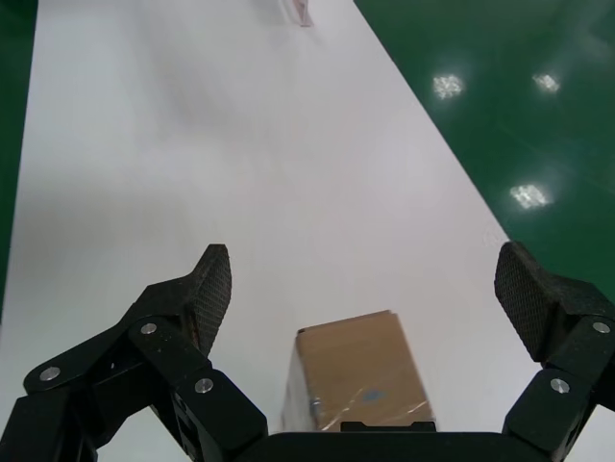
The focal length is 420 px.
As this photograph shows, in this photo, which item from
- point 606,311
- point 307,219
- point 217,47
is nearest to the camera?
point 606,311

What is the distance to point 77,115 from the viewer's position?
0.628 metres

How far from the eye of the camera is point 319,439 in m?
0.068

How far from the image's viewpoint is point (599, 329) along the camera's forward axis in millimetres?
92

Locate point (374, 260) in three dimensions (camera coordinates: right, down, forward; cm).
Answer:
(8.2, 3.6, 50.5)

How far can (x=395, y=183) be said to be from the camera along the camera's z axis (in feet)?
1.891

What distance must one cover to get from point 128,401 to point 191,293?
3.0 cm

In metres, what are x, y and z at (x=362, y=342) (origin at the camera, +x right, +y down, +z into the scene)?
(0.029, 0.057, 0.213)

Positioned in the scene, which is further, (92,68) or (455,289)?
(92,68)

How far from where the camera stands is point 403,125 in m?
0.643

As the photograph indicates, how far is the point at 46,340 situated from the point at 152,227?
0.160 metres

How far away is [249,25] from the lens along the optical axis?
0.778 meters

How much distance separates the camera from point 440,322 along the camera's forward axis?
46.1 cm

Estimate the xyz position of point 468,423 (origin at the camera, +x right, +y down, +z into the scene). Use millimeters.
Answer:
(160, 191, 401)

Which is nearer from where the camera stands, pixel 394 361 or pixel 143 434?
pixel 394 361

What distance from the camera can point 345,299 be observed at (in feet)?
1.553

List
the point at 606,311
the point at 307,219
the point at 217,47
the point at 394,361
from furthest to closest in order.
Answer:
the point at 217,47
the point at 307,219
the point at 394,361
the point at 606,311

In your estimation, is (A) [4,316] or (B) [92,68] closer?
(A) [4,316]

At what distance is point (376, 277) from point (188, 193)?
0.263 meters

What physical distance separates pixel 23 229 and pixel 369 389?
1.600ft

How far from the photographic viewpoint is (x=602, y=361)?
82 millimetres

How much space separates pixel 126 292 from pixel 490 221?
17.96 inches

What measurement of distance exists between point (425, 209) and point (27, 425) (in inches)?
20.58
